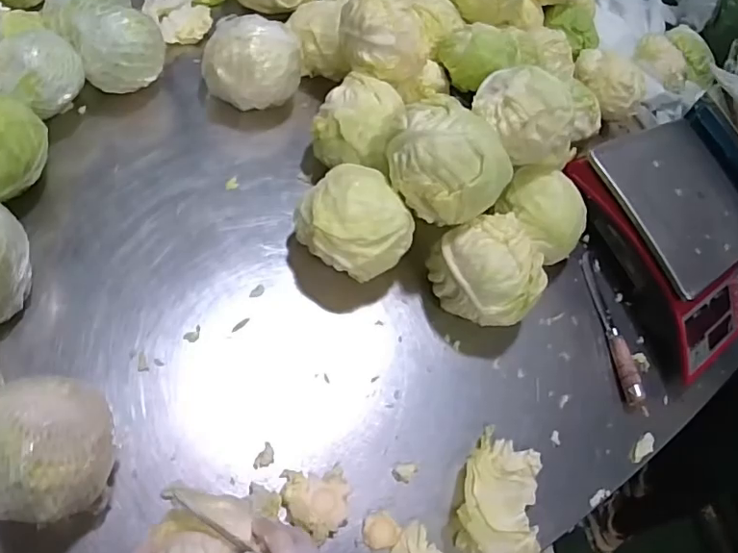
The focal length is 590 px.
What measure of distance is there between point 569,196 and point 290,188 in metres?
0.332

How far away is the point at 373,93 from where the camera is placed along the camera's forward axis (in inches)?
25.26

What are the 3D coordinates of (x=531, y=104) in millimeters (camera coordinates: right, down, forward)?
(181, -184, 600)

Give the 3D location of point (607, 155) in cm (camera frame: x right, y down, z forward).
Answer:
(31.3, -16.2, 70.9)

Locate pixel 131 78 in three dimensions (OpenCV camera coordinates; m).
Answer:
(-0.274, -0.256, 0.665)

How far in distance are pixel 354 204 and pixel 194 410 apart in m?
0.255

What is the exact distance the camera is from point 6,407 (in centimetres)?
39.4

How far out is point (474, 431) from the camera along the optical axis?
0.617 m

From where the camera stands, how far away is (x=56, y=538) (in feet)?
1.511

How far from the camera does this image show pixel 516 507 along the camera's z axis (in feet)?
1.905

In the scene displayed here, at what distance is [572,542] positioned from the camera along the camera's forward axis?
4.643ft

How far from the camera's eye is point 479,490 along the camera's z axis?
57.5cm

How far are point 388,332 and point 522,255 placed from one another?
0.168 metres

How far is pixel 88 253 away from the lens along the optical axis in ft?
1.976

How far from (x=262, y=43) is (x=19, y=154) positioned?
307 mm

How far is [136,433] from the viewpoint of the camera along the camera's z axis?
0.530 metres
